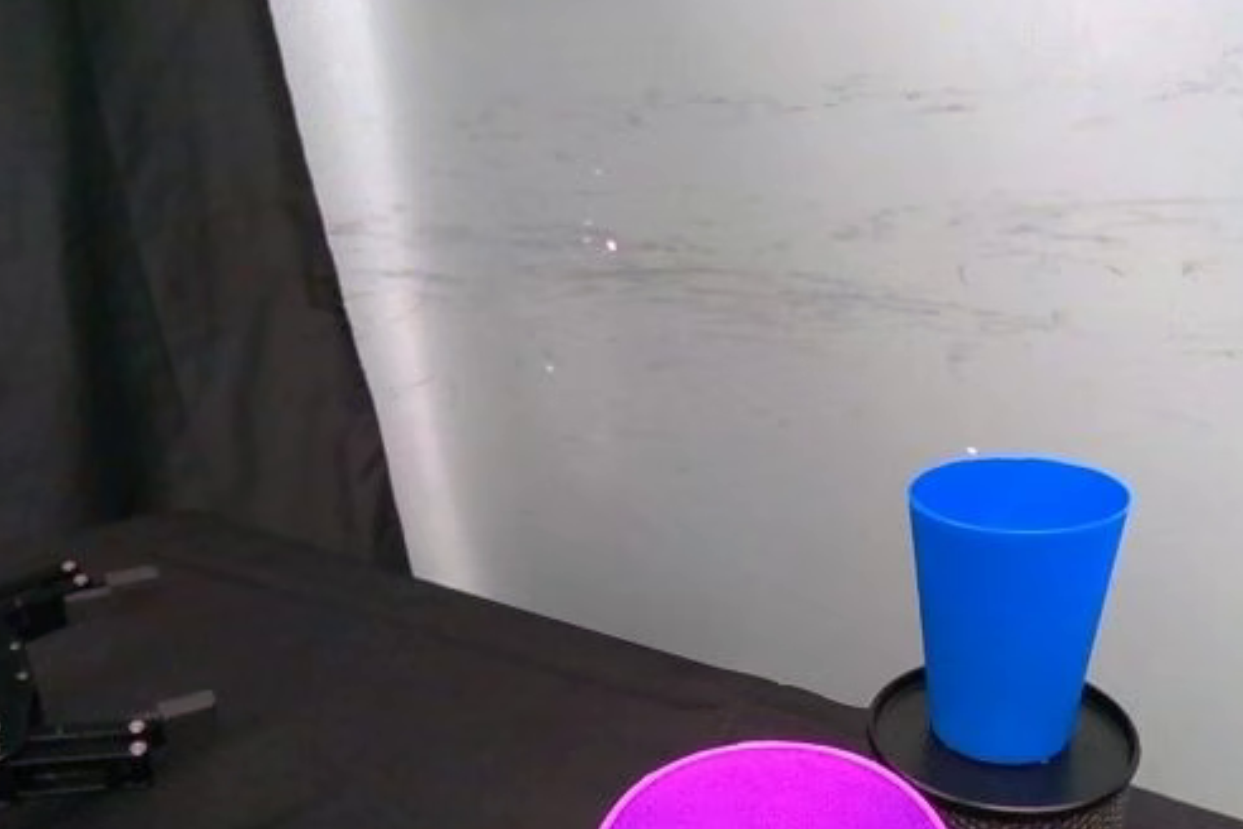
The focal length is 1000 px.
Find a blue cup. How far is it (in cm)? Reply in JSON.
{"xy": [1014, 537], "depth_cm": 26.6}
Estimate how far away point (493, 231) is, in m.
0.90
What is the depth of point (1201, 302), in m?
0.61
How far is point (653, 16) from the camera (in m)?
0.74
